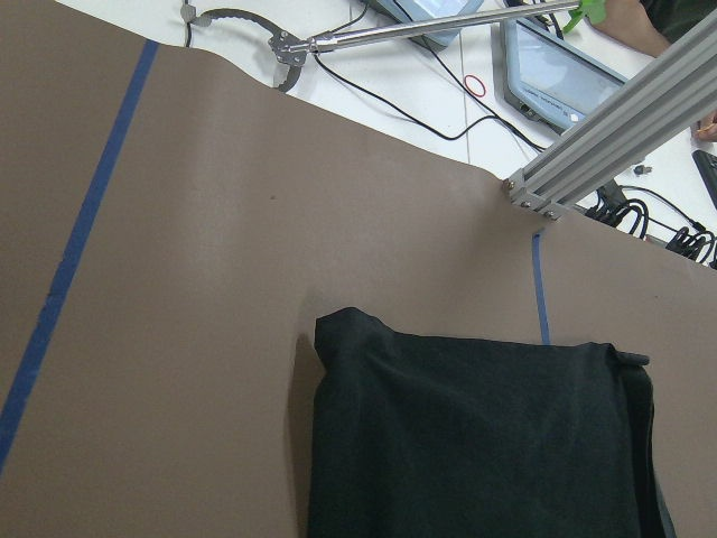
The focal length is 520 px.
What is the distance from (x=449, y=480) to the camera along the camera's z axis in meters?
0.377

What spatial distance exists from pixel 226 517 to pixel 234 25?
1.826 ft

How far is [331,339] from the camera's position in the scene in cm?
37.6

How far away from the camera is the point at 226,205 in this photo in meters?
0.397

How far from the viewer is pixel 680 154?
41.10 inches

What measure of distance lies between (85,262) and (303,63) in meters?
0.396

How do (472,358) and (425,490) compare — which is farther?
(472,358)

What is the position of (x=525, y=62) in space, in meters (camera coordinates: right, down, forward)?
(0.280, -0.353, 0.875)

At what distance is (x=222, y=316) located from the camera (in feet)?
1.175

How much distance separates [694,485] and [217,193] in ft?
1.700

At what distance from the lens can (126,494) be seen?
0.288 meters

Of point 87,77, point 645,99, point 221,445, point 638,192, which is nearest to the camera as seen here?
point 221,445

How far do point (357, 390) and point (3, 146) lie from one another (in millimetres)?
287

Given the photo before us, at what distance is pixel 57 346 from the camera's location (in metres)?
0.304

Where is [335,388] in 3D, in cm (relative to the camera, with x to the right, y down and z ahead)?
(-1.6, 8.0, 35.9)

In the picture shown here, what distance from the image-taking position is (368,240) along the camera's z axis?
446mm

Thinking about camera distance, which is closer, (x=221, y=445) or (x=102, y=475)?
(x=102, y=475)

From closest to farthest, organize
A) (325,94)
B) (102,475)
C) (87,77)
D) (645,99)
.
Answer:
(102,475) → (87,77) → (645,99) → (325,94)

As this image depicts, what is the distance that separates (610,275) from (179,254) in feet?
1.510

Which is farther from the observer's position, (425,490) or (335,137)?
(335,137)

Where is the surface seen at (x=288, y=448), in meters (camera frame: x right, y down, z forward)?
(-0.046, 0.116, 0.341)

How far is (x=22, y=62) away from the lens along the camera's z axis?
1.215ft

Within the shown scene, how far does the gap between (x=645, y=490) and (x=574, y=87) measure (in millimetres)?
694
